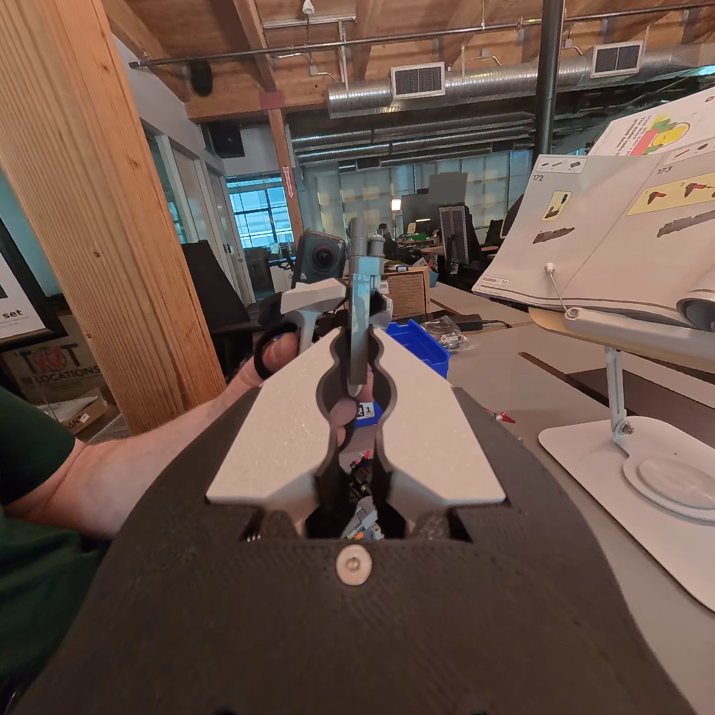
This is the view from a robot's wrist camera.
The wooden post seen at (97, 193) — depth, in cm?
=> 52.0 centimeters.
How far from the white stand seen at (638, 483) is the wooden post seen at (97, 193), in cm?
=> 87.2 centimeters.
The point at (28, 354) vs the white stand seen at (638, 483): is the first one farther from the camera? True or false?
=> True.
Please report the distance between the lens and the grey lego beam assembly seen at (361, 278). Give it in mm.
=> 130 millimeters.
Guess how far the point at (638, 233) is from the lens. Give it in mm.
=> 294 millimeters.
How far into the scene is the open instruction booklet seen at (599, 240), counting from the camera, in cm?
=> 32.9 centimeters.
